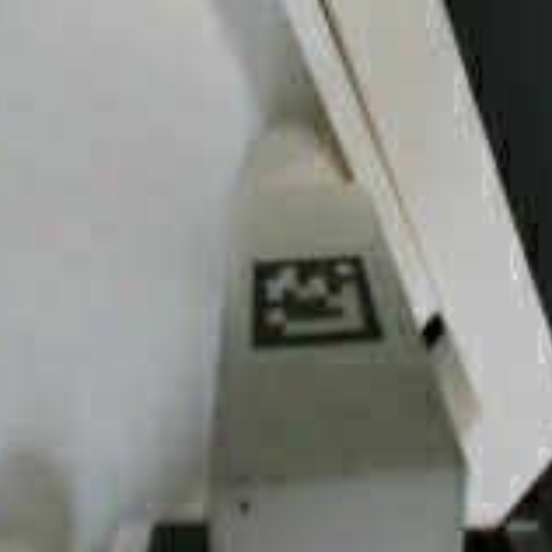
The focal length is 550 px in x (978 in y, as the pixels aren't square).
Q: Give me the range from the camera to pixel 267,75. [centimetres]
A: 15.2
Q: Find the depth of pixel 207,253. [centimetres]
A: 16.2
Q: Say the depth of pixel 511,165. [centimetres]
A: 16.3
